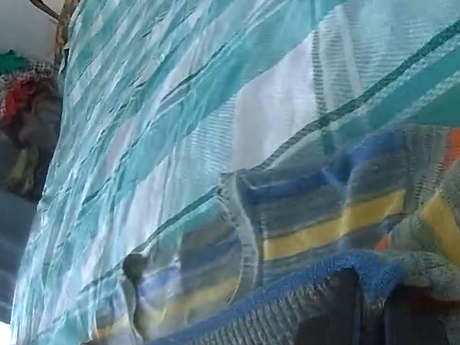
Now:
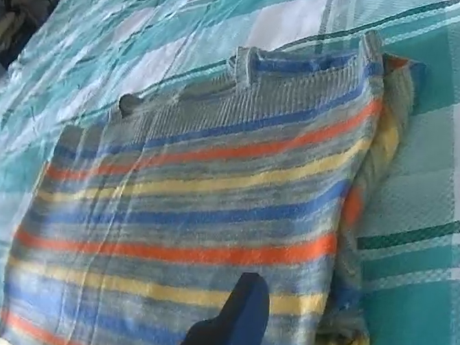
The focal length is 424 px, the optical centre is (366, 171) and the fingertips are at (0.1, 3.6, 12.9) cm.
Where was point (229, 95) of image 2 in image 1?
[233, 248]
